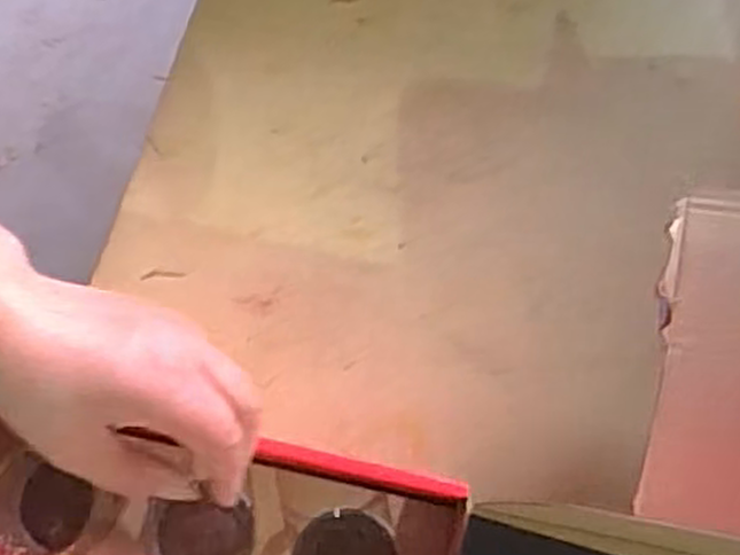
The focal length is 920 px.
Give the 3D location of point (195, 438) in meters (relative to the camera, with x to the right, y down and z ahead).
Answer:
(-0.075, 0.070, 0.397)

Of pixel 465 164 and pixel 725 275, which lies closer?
pixel 725 275

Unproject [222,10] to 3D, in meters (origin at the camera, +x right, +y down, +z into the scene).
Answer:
(-0.109, -0.197, 0.677)

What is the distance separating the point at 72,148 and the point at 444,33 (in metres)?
0.893

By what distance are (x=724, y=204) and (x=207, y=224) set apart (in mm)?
335

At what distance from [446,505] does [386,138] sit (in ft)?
0.866

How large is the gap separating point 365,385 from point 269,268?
0.105 metres

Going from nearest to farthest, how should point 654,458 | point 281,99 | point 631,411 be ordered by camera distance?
point 654,458, point 631,411, point 281,99

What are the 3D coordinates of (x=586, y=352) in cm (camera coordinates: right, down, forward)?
(14.5, 5.0, 61.4)

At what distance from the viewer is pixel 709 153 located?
66.1 centimetres

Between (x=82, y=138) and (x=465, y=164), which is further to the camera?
(x=82, y=138)

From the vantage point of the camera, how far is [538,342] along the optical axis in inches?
24.10

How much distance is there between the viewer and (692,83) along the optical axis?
673mm

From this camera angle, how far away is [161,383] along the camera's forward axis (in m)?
0.380

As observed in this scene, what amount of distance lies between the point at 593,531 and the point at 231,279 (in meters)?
0.292

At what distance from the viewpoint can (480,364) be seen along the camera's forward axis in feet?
1.976

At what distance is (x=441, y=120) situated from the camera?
65.7 centimetres

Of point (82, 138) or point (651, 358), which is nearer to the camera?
point (651, 358)

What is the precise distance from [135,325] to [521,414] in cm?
28.7

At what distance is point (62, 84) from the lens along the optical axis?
1.438 meters

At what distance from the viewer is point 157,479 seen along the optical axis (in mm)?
409

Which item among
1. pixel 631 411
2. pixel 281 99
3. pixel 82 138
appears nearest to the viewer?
pixel 631 411

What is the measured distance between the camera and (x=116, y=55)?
4.705 feet
